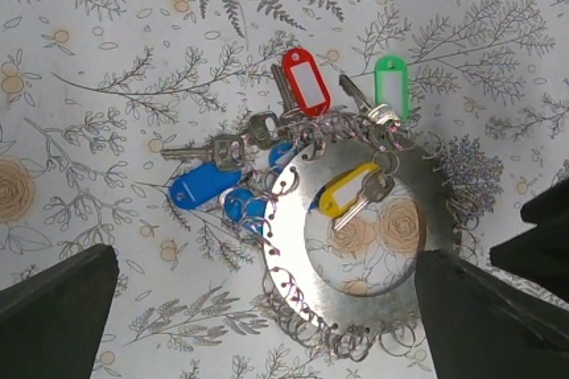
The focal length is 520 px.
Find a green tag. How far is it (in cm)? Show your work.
Pixel: (392, 71)
Edge pixels: (392, 56), (392, 107)
Size in pixels = 107 - 56 = 51 px
Physical size ≈ 3.7 cm
Distance = focal length * physical size / size in pixels = 520 * 3.7 / 51 = 37.7 cm
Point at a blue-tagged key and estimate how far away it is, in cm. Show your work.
Pixel: (198, 186)
Edge pixels: (171, 200), (229, 170)
Size in pixels = sqrt((229 - 171)^2 + (200 - 170)^2) = 65 px
Physical size ≈ 4.1 cm
Distance = focal length * physical size / size in pixels = 520 * 4.1 / 65 = 32.8 cm
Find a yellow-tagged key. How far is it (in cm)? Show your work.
Pixel: (339, 197)
Edge pixels: (322, 213), (373, 162)
Size in pixels = sqrt((373 - 322)^2 + (213 - 162)^2) = 72 px
Physical size ≈ 4.8 cm
Distance = focal length * physical size / size in pixels = 520 * 4.8 / 72 = 34.7 cm
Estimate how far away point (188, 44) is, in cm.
33.3
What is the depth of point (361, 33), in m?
0.36
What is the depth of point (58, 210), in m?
0.31
